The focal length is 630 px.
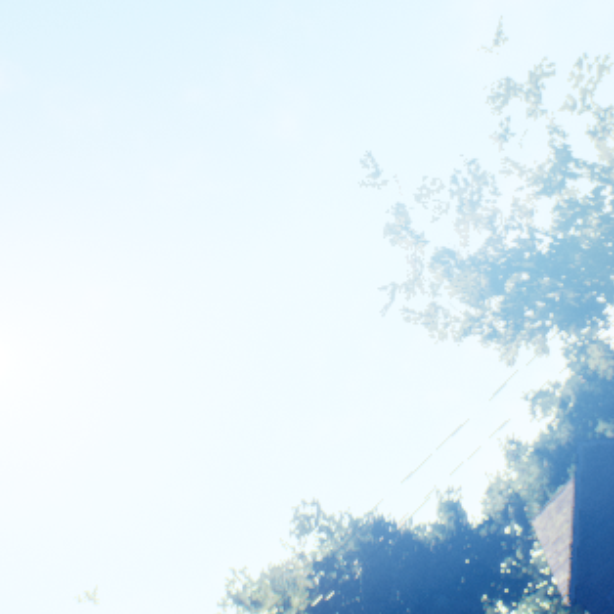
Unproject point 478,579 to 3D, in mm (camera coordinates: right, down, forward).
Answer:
(16408, 24904, 59770)

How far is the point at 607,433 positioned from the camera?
6074 cm

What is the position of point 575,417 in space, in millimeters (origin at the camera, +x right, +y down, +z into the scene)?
(30286, 11978, 68256)

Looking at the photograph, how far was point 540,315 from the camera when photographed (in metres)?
18.8

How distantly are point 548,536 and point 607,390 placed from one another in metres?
41.0

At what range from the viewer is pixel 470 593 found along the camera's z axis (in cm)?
6009

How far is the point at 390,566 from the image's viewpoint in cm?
5612

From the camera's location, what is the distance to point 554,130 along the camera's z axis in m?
17.8

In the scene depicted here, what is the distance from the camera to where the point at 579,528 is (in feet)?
95.1

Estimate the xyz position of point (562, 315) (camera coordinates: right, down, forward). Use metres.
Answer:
(8.68, 0.23, 20.31)

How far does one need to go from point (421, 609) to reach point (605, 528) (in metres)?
31.5

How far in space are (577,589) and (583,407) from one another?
41.4m

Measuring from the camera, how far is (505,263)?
23.0m

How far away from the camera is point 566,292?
77.2 feet

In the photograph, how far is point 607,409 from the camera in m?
62.3
